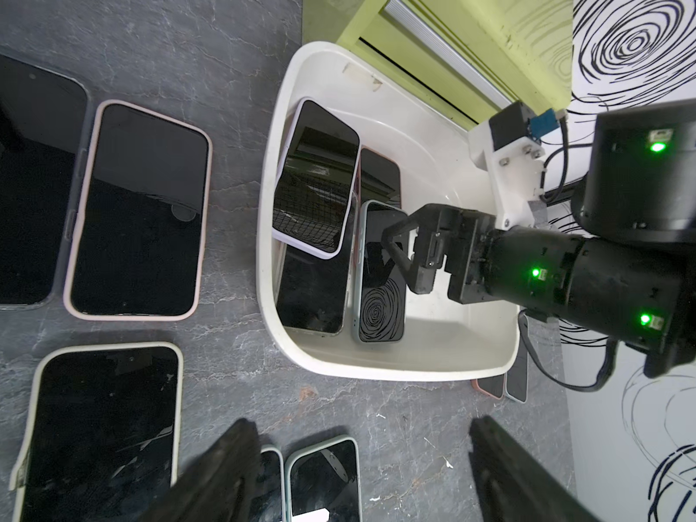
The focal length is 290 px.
Question: longest dimension the beige-pink case at (137, 207)
Use m.
Answer: Roughly 0.153 metres

Question: What's the distance to the beige-pink case at (137, 207) from the camera position in m?
Answer: Roughly 0.214 metres

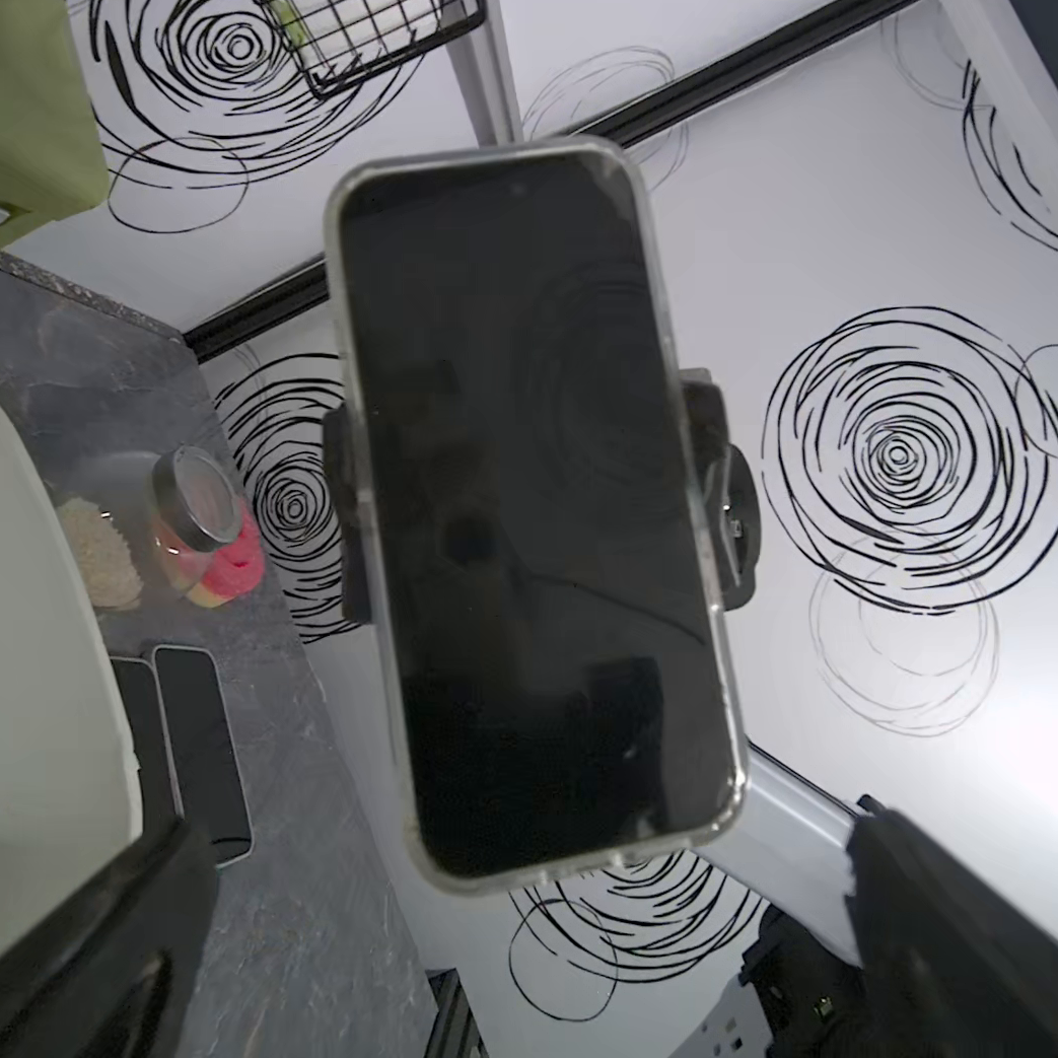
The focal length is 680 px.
Question: What's the distance to the phone at (533, 515) from the camera position in m?
Answer: Roughly 0.154 metres

